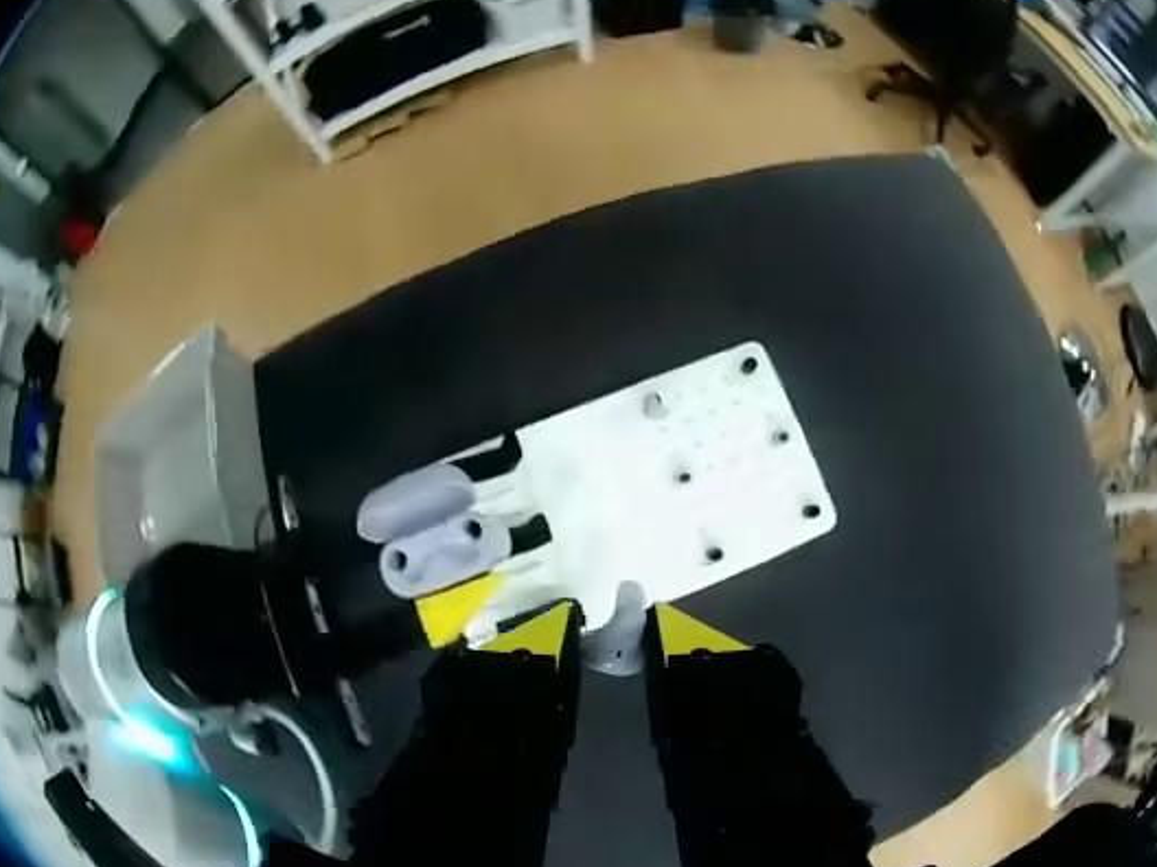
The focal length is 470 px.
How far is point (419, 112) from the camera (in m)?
1.38
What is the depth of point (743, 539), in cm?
32.8
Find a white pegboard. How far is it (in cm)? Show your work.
Position in the image: (678, 480)
Opposite edges: (613, 395), (689, 593)
Size in pixels = sqrt((689 - 613)**2 + (593 - 395)**2) = 212 px
Physical size ~ 15.8 cm
Distance from the camera = focal length * physical size / size in pixels = 470 * 15.8 / 212 = 35.0 cm
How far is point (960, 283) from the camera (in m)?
0.37
